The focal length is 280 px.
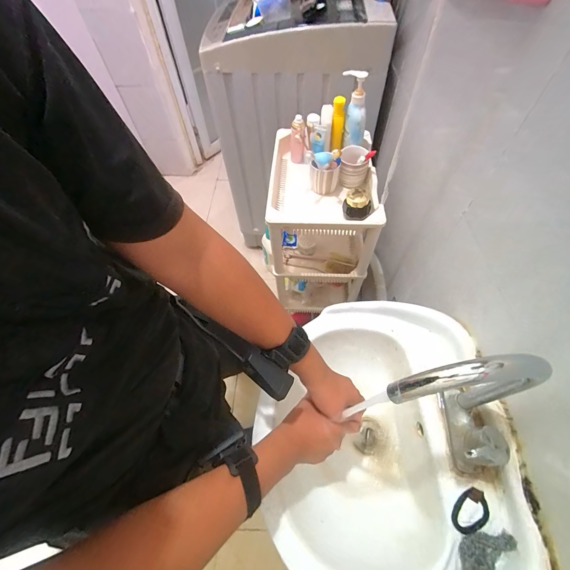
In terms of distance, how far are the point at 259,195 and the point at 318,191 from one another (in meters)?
0.459

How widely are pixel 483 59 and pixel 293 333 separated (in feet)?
3.049

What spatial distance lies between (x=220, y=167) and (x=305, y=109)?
3.649 feet

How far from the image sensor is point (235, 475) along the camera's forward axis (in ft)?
1.116

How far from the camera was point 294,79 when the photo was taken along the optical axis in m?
0.870

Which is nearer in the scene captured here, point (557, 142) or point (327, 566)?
point (557, 142)

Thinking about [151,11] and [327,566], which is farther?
[151,11]

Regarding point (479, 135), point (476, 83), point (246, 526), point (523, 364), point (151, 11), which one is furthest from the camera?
point (151, 11)

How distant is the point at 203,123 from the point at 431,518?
6.878 feet

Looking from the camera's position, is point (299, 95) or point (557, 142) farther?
point (299, 95)

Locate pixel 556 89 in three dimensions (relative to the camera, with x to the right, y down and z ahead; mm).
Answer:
(334, -242, 327)

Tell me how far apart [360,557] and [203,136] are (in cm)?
204.3

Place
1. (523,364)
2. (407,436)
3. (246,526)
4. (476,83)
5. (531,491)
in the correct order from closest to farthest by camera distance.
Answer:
(523,364) < (531,491) < (407,436) < (476,83) < (246,526)

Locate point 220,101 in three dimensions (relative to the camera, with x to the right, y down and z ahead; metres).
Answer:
(-0.212, -0.618, 0.931)

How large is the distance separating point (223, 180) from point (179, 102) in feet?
1.590

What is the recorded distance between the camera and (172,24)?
145.0cm

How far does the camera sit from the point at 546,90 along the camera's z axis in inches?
13.49

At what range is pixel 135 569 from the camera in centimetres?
24.2

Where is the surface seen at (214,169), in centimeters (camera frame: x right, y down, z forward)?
(-47.4, -78.9, 190.8)

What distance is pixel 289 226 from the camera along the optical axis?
2.199 feet

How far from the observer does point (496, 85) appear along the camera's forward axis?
27.87 inches

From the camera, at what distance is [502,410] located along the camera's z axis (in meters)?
0.427

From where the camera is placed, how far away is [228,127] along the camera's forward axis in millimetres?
1004
